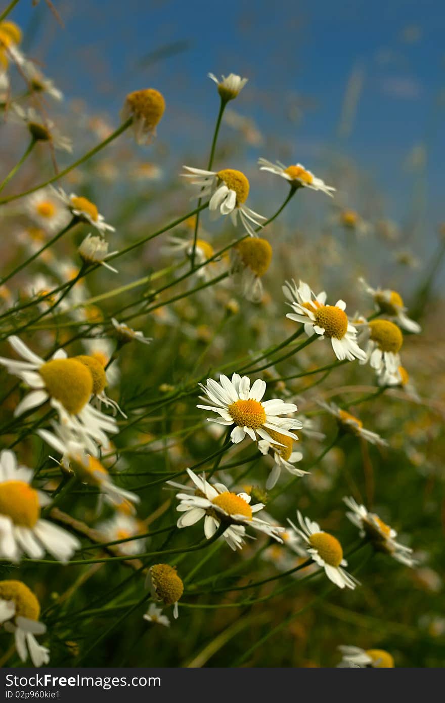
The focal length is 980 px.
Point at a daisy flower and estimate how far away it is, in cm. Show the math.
Location: (221, 511)
Endpoints: (170, 484), (281, 540)
Size in pixels = √((281 - 170)² + (540 - 484)²) = 124 px
True size ≈ 2.7 cm
Distance = focal length × true size / size in pixels = 980 × 2.7 / 124 = 21.3 cm
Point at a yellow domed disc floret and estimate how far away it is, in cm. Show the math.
Location: (68, 382)
Endpoints: (50, 361), (86, 404)
Size in pixels = √((86 - 50)² + (404 - 361)²) = 56 px
True size ≈ 1.0 cm
Distance = focal length × true size / size in pixels = 980 × 1.0 / 56 = 17.5 cm
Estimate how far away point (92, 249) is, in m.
0.260
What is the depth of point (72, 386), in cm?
18.0
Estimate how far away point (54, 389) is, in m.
0.180
